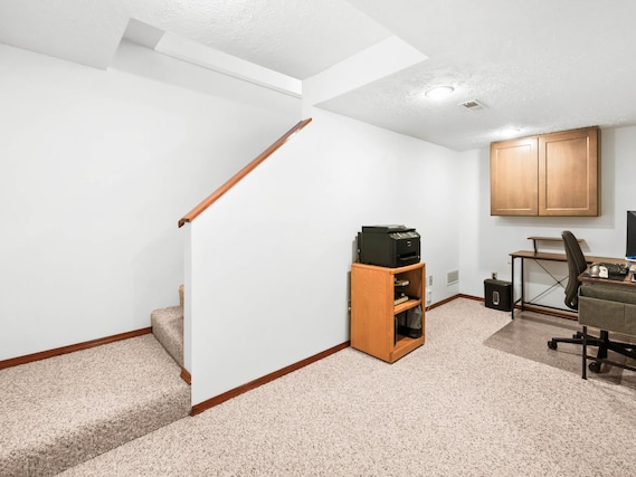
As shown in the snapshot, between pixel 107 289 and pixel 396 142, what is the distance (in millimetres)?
3149

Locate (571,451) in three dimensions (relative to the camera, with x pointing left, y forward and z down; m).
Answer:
(-1.37, 1.73, 1.15)

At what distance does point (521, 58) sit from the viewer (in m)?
2.01

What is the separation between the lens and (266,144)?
3.52 metres

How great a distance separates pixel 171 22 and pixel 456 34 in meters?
1.69

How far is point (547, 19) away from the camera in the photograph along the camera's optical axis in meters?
1.63

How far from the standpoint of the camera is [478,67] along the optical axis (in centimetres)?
213

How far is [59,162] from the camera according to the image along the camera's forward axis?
2.36 meters

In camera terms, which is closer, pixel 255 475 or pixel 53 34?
pixel 255 475

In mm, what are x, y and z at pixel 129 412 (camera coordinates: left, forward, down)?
(1058, 1809, 977)

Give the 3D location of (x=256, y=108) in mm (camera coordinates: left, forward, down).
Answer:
(652, 3418, -1374)

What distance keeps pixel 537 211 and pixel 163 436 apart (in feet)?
14.0

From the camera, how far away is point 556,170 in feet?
12.0

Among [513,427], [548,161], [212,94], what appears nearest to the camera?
[513,427]

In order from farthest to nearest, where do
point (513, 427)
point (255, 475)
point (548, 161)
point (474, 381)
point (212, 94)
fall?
point (548, 161), point (212, 94), point (474, 381), point (513, 427), point (255, 475)

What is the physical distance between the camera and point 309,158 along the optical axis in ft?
8.90

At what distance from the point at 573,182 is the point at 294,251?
10.6ft

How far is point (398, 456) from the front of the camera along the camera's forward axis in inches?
67.6

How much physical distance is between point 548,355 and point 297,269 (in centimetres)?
238

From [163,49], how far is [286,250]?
2049 mm

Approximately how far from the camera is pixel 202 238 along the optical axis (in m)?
2.04

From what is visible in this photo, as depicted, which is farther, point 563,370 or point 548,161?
point 548,161
